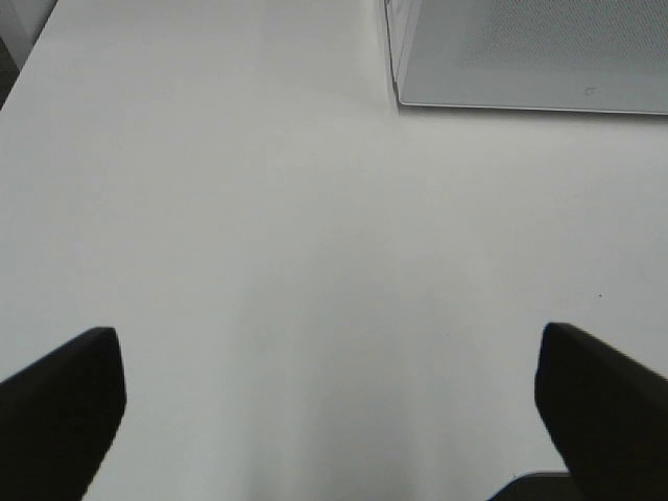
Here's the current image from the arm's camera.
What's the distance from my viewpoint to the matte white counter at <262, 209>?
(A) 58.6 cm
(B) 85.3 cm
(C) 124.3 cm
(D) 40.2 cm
D
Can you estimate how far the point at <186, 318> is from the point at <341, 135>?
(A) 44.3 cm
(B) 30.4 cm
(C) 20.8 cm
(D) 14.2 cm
C
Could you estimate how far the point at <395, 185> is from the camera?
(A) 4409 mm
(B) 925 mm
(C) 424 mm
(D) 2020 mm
C
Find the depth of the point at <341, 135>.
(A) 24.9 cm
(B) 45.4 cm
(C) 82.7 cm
B
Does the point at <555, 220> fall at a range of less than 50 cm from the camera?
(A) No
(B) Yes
B
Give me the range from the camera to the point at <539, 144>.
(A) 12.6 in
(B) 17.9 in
B
